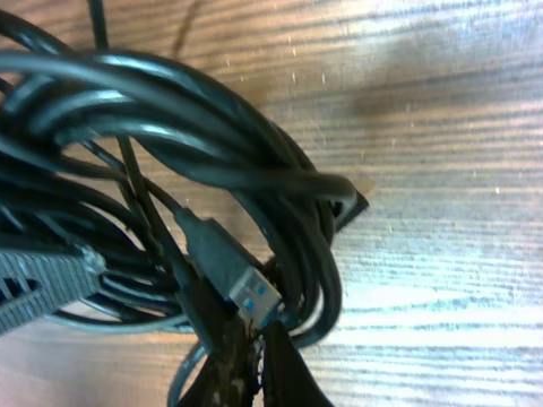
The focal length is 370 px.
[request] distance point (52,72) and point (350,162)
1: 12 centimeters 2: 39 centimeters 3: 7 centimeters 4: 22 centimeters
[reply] 1: 12 centimeters
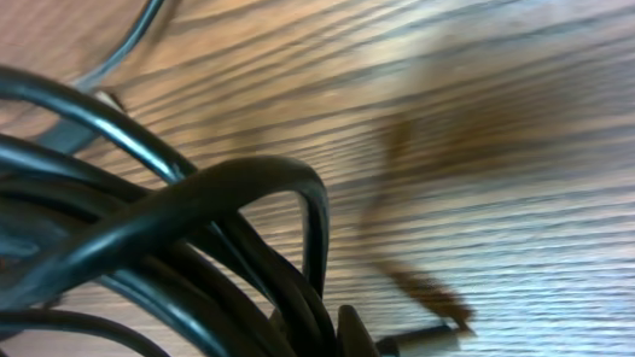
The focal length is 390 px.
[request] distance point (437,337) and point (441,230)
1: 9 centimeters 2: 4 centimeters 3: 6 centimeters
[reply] 2: 4 centimeters
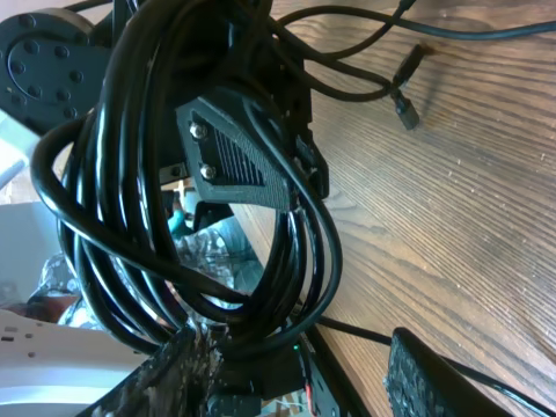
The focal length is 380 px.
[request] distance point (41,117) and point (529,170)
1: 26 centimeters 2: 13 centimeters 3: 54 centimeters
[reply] 1: 26 centimeters
